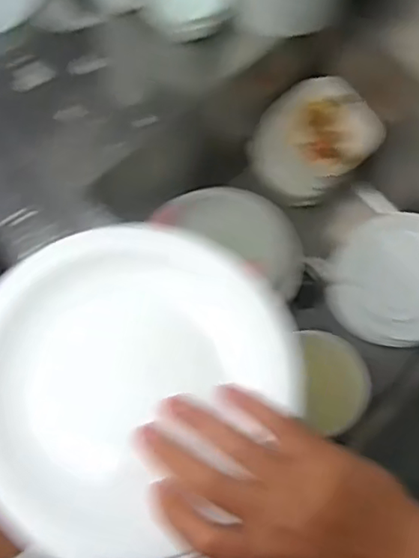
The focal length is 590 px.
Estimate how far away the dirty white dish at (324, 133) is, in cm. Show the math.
Opposite edges: (262, 185), (359, 94)
Actual size ≈ 22.8 cm
Size in pixels = sqrt((359 - 262)^2 + (185 - 94)^2) = 133 px
Distance = focal length * actual size / size in pixels = 590 * 22.8 / 133 = 101.1 cm
